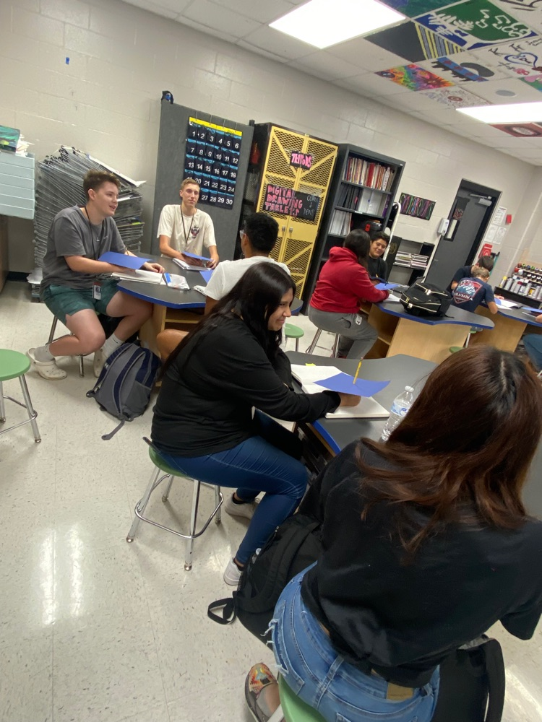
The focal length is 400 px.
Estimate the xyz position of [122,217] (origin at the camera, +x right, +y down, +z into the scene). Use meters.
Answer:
(-1.45, -1.40, 3.91)

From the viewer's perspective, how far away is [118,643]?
1.29m

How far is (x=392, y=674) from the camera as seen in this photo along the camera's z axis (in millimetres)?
739

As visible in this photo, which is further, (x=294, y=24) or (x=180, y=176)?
(x=180, y=176)

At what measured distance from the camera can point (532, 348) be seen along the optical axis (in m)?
3.82

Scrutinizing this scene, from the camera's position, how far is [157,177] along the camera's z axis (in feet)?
12.8

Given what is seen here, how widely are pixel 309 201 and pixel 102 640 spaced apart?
14.3 ft

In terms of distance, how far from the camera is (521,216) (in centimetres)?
659

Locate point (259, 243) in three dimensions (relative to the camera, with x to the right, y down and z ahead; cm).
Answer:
(-7, -70, 241)

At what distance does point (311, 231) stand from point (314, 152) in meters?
0.83

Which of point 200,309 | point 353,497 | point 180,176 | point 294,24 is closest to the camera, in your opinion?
point 353,497

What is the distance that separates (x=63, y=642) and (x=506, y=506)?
53.7 inches

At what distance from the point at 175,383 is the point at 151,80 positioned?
375 cm

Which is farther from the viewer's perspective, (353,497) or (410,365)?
(410,365)

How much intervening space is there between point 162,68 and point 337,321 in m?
2.98

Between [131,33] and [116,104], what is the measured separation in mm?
585

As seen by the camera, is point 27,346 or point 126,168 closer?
point 27,346

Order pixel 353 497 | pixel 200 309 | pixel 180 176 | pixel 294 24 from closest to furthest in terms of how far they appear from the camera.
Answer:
pixel 353 497
pixel 200 309
pixel 294 24
pixel 180 176

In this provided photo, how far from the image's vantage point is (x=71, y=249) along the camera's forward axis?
241cm

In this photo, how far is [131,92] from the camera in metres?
3.80

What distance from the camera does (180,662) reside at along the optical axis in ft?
4.19

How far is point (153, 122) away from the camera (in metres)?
3.97

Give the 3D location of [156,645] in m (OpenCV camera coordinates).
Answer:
(-0.37, 0.93, 1.31)
